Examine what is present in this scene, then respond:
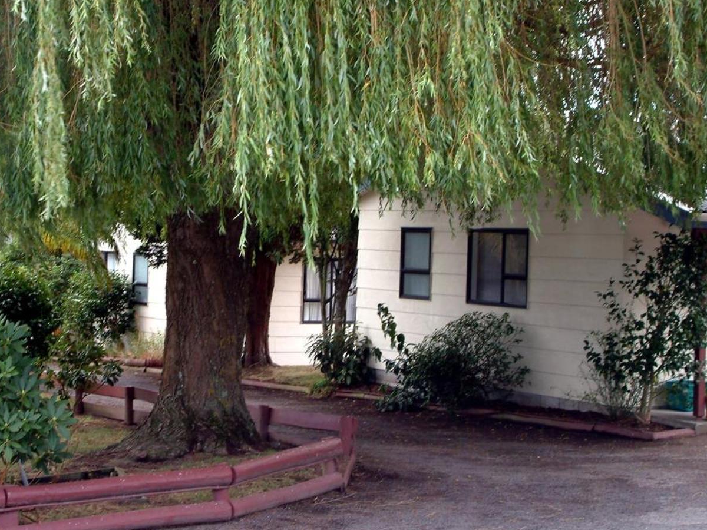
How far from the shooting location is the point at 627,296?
14.3 m

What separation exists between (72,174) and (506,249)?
9.89m

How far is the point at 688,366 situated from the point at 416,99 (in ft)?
25.6

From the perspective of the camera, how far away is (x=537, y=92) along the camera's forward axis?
28.2 ft

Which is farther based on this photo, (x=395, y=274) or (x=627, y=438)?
(x=395, y=274)

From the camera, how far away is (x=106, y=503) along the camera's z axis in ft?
30.2

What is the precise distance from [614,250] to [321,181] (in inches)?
288

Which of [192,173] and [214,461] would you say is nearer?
[192,173]

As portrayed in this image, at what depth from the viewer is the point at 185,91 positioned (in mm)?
8018

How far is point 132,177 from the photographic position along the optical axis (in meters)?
7.62

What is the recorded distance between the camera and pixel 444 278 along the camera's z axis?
1749 cm

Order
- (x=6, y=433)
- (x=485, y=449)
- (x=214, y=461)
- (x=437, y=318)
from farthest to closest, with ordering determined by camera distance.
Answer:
(x=437, y=318)
(x=485, y=449)
(x=214, y=461)
(x=6, y=433)

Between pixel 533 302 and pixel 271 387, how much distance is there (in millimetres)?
5829

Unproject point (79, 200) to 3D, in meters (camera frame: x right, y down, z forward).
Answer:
(-1.96, -0.46, 7.71)

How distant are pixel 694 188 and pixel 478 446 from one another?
5.16 m

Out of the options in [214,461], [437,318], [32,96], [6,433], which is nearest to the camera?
[32,96]

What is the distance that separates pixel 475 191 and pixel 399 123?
725mm

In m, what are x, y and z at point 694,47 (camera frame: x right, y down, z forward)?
(2.62, -1.67, 8.41)

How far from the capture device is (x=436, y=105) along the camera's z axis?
23.8ft

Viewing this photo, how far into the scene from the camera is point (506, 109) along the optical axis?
7.59 meters

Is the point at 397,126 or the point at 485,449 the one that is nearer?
the point at 397,126

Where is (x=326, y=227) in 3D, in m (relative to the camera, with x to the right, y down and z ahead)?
(-0.32, -0.45, 12.75)

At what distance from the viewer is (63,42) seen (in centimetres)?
678
